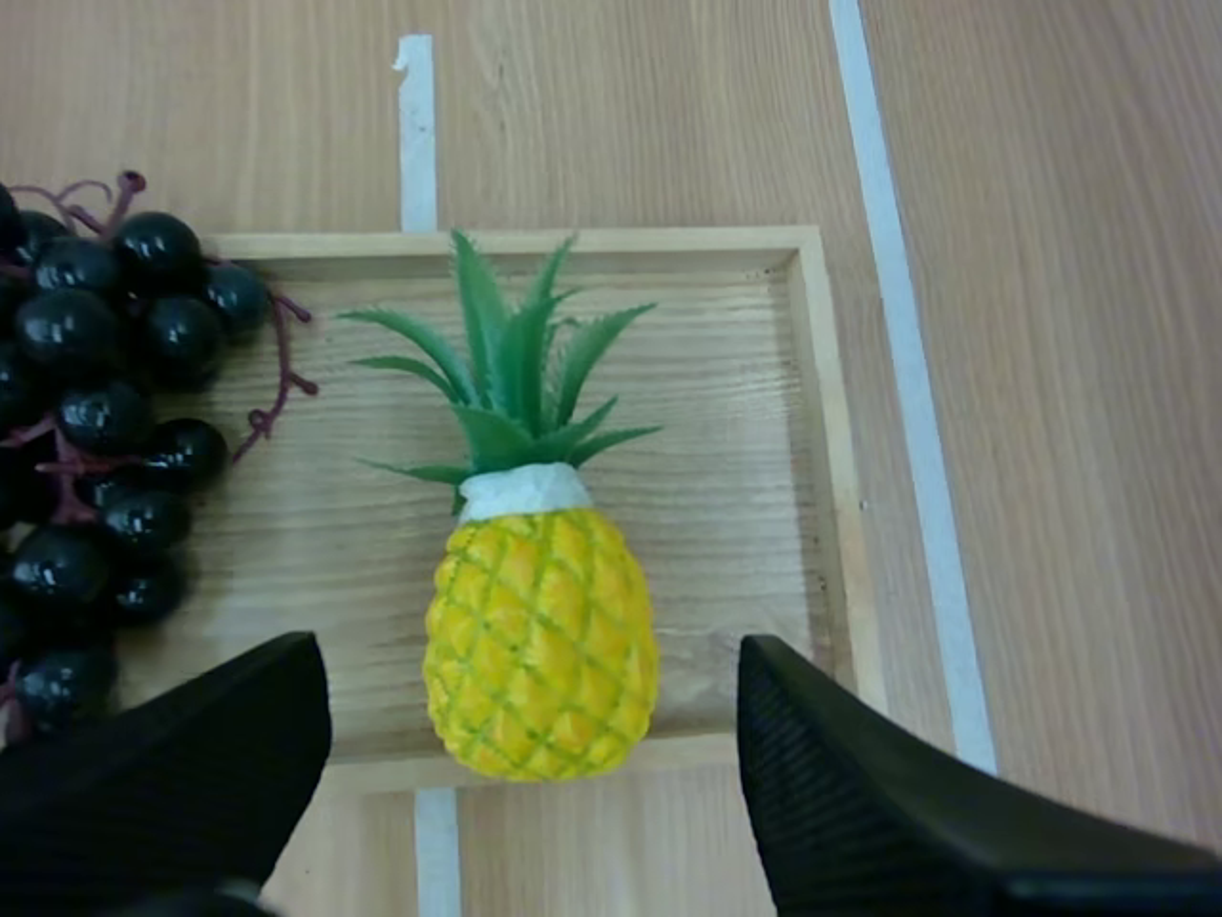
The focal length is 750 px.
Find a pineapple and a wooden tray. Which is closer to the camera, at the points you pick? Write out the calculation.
Pineapple: at (541, 658), depth ~ 16.2 cm
Wooden tray: at (736, 501), depth ~ 23.2 cm
Compare the depths: 16.2 < 23.2
Closer to the camera: pineapple
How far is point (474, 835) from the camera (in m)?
0.214
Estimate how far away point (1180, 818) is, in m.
0.231
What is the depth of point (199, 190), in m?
0.250
